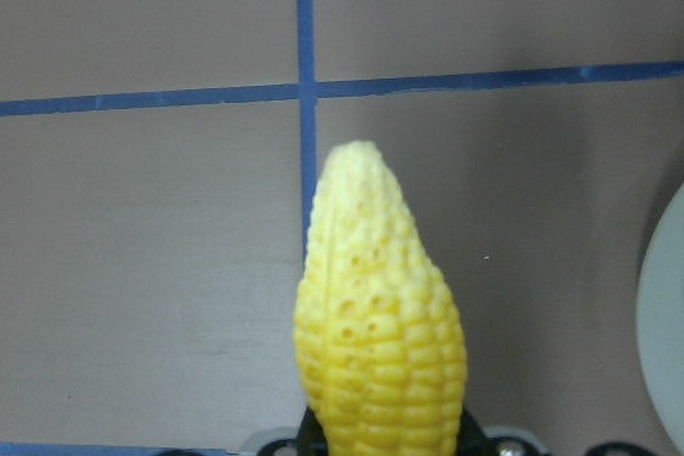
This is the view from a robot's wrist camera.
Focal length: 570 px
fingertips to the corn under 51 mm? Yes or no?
yes
